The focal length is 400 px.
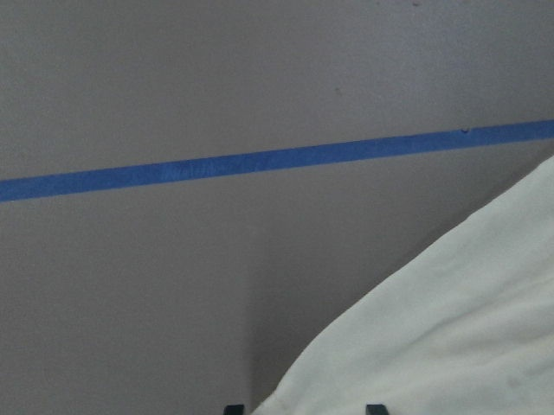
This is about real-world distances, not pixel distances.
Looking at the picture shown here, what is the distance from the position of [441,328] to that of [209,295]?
0.10 metres

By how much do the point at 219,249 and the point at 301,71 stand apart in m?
0.10

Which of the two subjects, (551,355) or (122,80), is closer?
(551,355)

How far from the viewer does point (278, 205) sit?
0.612 feet

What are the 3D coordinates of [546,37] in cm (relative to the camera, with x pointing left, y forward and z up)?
(-14.9, 22.1, 9.5)

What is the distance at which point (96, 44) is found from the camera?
0.654 feet

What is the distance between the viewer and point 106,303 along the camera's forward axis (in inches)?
6.73

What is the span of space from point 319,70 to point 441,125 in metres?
0.07

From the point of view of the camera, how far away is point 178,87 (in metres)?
0.20

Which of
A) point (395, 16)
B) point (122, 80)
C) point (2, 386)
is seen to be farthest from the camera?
point (395, 16)

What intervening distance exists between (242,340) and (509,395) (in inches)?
4.45

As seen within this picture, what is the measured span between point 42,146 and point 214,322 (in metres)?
0.11

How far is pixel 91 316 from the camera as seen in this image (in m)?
0.17

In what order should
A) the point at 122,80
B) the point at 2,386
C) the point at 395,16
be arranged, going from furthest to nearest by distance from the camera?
1. the point at 395,16
2. the point at 122,80
3. the point at 2,386

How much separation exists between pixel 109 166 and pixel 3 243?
55 mm

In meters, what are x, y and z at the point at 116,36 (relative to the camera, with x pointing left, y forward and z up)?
(0.081, 0.201, 0.087)

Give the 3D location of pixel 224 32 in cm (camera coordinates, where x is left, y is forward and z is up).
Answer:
(2.7, 20.6, 9.1)

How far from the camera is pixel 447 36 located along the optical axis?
21.6 cm

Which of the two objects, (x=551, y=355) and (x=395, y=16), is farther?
(x=395, y=16)

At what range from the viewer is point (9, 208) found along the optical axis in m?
0.18

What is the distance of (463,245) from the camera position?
0.604 feet

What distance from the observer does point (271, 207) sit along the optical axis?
0.19 meters
